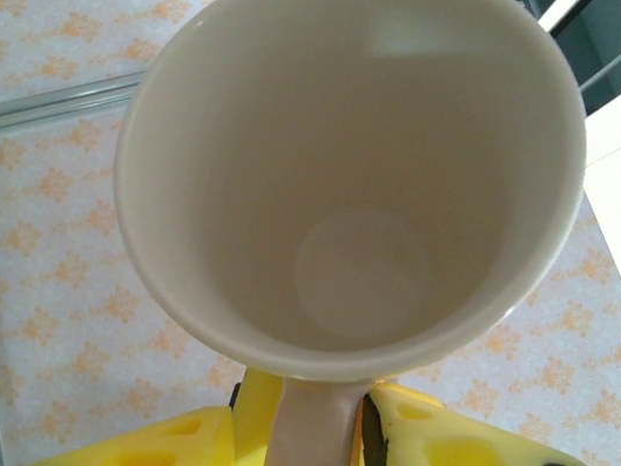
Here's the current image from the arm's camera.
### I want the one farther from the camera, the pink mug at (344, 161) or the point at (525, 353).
the point at (525, 353)

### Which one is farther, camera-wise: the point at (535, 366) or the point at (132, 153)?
the point at (535, 366)

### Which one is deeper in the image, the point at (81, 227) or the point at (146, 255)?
the point at (81, 227)

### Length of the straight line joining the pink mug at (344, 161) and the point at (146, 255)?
about 0.063 m

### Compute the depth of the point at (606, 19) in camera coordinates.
about 2.330 m

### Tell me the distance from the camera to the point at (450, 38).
about 0.092 m

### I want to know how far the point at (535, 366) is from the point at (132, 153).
about 0.772 m

